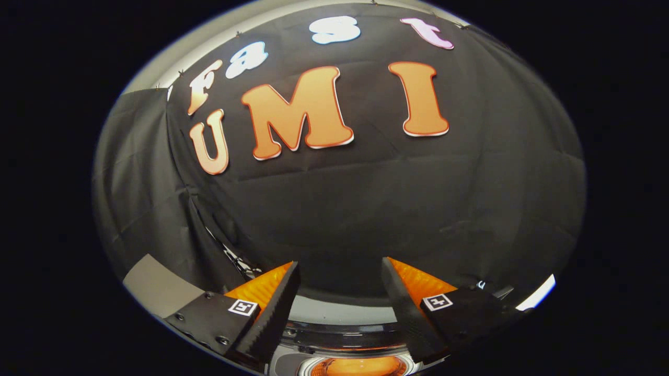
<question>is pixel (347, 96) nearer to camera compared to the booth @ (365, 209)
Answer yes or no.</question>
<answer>yes</answer>
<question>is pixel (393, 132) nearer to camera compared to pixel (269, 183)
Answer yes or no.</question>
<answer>yes</answer>
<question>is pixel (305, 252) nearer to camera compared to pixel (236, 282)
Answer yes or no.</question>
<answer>yes</answer>
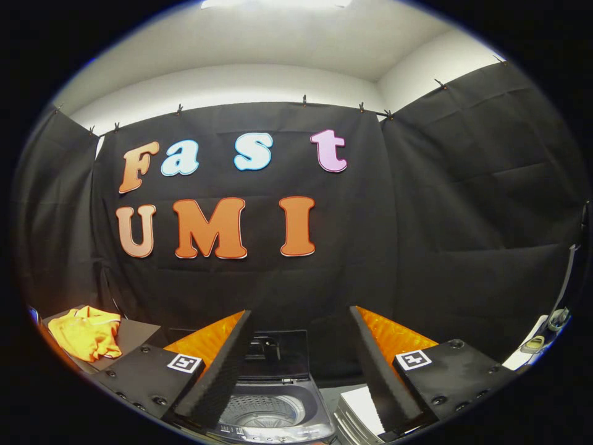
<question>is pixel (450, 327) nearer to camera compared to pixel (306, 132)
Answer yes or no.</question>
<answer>yes</answer>
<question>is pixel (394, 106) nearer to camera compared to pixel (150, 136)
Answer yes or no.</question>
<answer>no</answer>
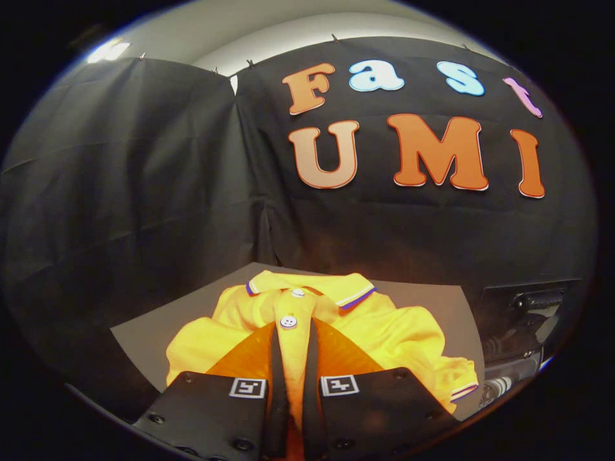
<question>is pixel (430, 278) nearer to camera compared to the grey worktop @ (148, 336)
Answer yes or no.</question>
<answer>no</answer>
